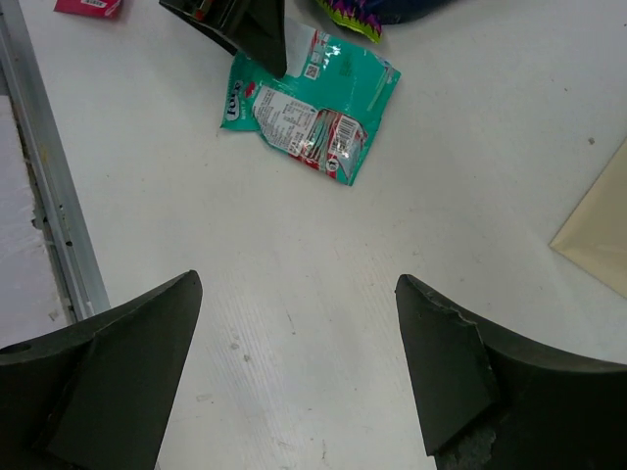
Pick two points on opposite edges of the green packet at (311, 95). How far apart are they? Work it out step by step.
Physical size ≈ 15.1 cm
Endpoints: (234, 60), (378, 127)
Apparent size = sqrt((378 - 234)^2 + (127 - 60)^2) = 159 px
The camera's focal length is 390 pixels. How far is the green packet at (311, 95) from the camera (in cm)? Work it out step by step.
Depth = focal length * physical size / apparent size = 390 * 15.1 / 159 = 37.0 cm
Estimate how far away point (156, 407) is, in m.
0.111
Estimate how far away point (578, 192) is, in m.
0.348
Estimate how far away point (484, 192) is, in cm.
35.5
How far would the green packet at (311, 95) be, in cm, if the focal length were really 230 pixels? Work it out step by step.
Depth = focal length * physical size / apparent size = 230 * 15.1 / 159 = 21.8 cm
